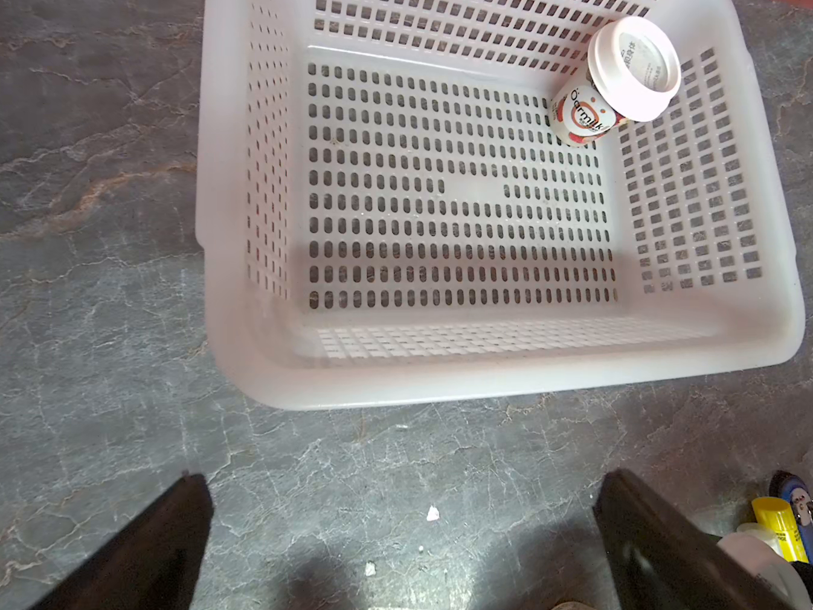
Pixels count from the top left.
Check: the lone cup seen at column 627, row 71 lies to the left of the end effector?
Nope

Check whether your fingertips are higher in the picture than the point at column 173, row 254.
Nope

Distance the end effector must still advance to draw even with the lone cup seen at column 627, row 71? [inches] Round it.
9 in

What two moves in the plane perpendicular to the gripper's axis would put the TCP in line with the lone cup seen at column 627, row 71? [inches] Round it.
Right 6 in / up 3 in

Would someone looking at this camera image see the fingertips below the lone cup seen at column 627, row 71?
Yep

